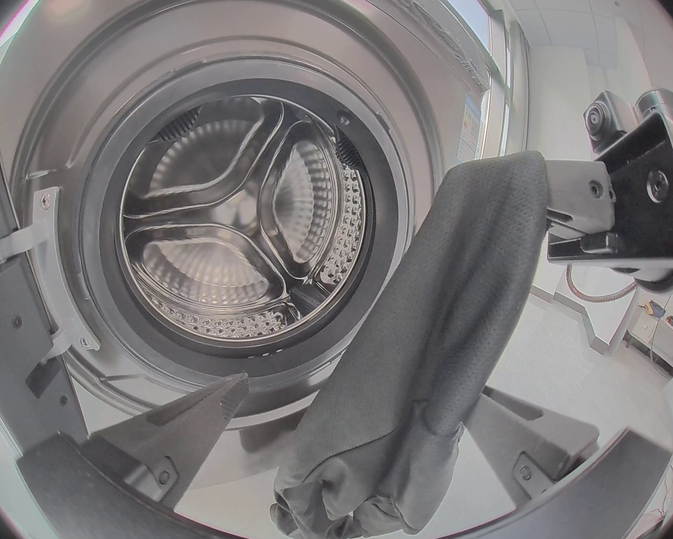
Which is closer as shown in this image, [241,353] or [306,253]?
[241,353]

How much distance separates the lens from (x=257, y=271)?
0.475m

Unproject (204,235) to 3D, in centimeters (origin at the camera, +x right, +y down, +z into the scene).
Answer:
(-27.4, -7.0, 38.3)

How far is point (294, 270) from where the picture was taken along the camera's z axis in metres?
0.535

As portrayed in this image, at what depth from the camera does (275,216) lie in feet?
1.467

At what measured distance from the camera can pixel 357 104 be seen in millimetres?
149

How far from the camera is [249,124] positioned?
13.73 inches

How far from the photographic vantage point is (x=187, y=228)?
357 millimetres

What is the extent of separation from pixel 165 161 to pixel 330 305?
40.8 cm

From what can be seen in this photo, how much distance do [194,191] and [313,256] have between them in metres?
0.327

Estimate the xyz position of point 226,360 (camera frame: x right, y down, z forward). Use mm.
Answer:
(-136, 113, 224)

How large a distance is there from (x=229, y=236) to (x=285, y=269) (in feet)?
0.539

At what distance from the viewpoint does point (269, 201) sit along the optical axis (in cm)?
42.2

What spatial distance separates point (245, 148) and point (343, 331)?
0.388m

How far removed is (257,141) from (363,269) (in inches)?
13.13

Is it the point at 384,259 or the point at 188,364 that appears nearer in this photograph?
the point at 188,364

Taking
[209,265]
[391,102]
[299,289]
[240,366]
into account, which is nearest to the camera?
[391,102]

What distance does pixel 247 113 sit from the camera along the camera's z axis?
1.101 feet

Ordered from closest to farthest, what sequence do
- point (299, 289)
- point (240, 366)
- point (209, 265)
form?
point (240, 366), point (209, 265), point (299, 289)

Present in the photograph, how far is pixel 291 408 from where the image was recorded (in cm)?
25.9

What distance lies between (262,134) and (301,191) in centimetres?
15.7

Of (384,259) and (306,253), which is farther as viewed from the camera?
(306,253)

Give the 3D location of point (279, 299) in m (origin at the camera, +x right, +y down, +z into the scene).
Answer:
(-0.152, 0.080, 0.531)
